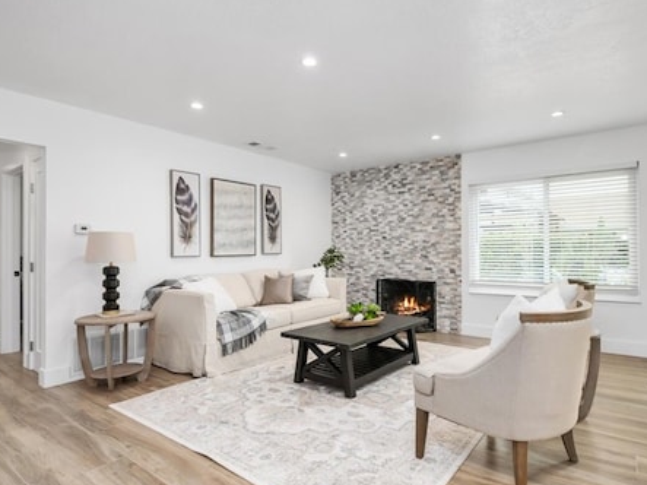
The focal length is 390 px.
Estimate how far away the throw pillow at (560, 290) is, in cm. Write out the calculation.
Edge pixels: (543, 290), (577, 304)
Physical size ≈ 24.2 cm
Size in pixels = √((577 - 543)² + (304 - 290)²) = 37 px
Distance = focal length × physical size / size in pixels = 390 × 24.2 / 37 = 255.1 cm
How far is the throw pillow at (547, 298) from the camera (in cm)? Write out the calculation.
Edge pixels: (523, 311), (561, 294)
Physical size ≈ 23.1 cm
Size in pixels = √((561 - 523)² + (311 - 294)²) = 42 px
Distance = focal length × physical size / size in pixels = 390 × 23.1 / 42 = 214.5 cm
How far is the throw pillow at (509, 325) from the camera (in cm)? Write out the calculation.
Edge pixels: (523, 296), (492, 350)
Physical size ≈ 32.1 cm
Size in pixels = √((523 - 492)² + (350 - 296)²) = 62 px
Distance = focal length × physical size / size in pixels = 390 × 32.1 / 62 = 201.9 cm
